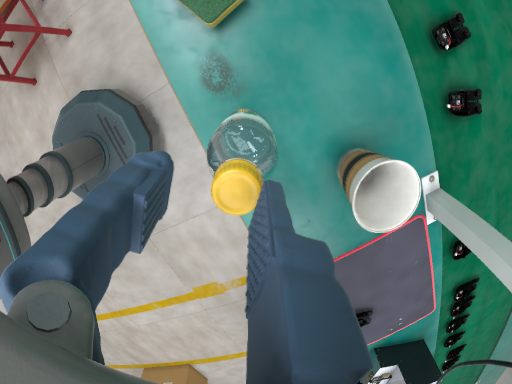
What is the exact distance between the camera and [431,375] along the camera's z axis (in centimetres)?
45.0

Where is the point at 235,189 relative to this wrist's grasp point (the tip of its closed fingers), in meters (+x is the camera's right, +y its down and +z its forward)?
(-0.011, -0.008, 0.008)

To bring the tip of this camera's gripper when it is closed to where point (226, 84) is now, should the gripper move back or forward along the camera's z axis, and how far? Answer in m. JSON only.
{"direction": "forward", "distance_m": 0.183}

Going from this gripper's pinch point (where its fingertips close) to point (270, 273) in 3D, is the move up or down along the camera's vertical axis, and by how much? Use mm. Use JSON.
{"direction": "down", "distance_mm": 18}

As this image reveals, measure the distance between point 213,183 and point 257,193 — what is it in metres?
0.03

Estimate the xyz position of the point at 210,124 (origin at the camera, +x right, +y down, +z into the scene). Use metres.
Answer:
(-0.062, -0.093, 0.349)

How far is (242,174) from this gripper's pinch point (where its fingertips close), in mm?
19

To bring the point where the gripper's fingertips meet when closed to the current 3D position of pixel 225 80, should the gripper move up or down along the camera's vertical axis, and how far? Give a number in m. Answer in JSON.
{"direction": "up", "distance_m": 0.155}

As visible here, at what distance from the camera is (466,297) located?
53.0 centimetres

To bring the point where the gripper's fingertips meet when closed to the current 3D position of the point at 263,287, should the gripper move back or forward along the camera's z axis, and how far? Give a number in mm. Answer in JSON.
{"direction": "back", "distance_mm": 63}

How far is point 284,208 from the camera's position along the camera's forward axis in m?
0.11

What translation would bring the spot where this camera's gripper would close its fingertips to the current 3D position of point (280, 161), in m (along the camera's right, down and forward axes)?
(0.035, -0.050, 0.226)

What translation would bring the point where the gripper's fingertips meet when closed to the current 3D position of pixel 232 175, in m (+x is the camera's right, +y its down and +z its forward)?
(-0.013, -0.016, 0.005)

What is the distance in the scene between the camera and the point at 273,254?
0.08 meters

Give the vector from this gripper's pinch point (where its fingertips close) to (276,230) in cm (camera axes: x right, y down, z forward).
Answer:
(0.8, 0.6, -5.7)

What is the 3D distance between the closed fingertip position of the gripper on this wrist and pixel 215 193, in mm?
25

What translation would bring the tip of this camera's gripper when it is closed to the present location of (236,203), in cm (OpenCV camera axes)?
(-1.1, 0.0, 1.1)

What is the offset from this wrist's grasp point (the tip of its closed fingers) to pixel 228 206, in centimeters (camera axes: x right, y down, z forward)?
(-1.6, 0.2, 1.2)

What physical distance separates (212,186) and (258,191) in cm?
2.7

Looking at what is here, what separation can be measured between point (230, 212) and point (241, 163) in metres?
0.03
